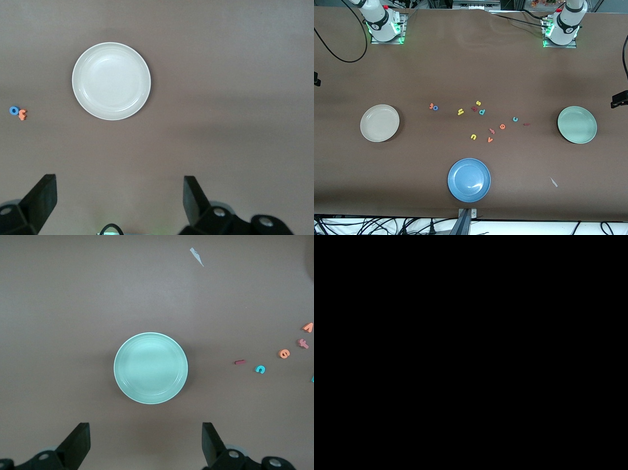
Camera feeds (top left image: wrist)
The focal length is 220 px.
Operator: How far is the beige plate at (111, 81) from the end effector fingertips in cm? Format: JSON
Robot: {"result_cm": 42.0}
